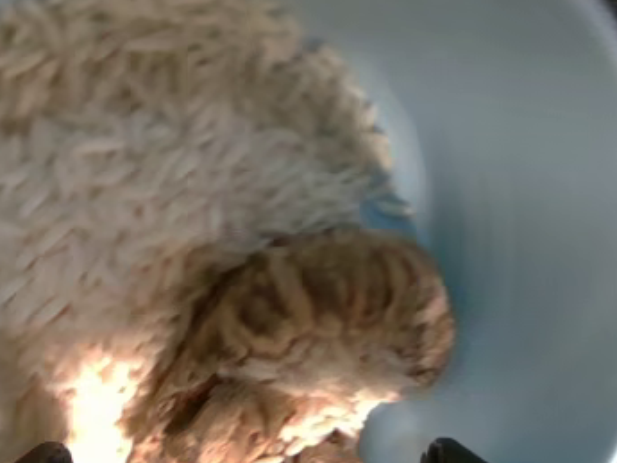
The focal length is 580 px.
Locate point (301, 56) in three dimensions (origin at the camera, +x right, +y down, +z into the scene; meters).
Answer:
(-0.001, -0.029, 0.097)

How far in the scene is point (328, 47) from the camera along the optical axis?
0.322 ft

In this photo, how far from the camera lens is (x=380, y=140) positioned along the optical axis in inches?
4.10

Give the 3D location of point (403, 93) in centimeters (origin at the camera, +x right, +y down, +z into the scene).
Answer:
(1.6, -2.3, 10.2)

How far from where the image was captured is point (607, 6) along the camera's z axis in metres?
0.105

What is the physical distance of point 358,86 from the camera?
0.101 metres

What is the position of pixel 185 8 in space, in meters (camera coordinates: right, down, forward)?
(-0.019, -0.035, 0.090)

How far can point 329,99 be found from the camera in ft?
0.329

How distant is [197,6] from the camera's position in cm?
9.1

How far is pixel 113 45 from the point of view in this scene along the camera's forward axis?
3.48 inches

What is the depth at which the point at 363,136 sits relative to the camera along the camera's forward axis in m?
0.103

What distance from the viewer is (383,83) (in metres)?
0.101
